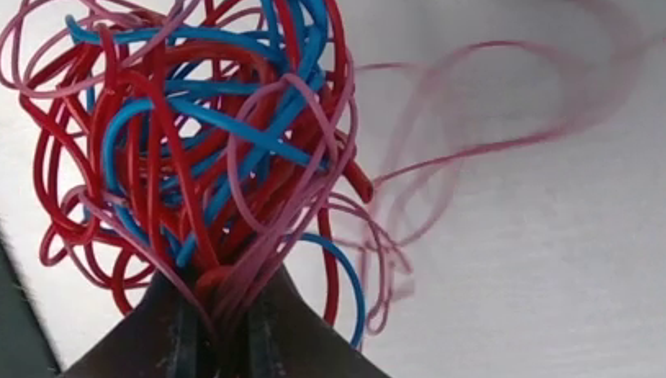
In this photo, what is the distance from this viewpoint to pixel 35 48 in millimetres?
227

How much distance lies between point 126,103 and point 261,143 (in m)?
0.022

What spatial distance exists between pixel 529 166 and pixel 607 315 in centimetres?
5.2

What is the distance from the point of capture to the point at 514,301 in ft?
0.739

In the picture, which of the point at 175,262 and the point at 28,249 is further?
the point at 28,249

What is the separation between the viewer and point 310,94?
10.8 centimetres

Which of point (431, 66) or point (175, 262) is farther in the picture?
point (431, 66)

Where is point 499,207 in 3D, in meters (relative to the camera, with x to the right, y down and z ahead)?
(0.047, 0.005, 0.215)

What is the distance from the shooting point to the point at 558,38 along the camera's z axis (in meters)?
0.195

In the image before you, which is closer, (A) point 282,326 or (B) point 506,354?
(A) point 282,326

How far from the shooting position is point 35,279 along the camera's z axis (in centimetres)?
26.5

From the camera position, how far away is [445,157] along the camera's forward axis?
0.213m

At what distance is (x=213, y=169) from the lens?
105 mm

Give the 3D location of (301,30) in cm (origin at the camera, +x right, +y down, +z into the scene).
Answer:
(-0.6, -2.6, 11.3)

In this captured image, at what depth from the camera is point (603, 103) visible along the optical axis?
199 mm

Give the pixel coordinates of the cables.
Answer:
[192,120]

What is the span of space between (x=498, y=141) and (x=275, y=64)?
11.2cm

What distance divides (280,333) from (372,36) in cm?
12.8
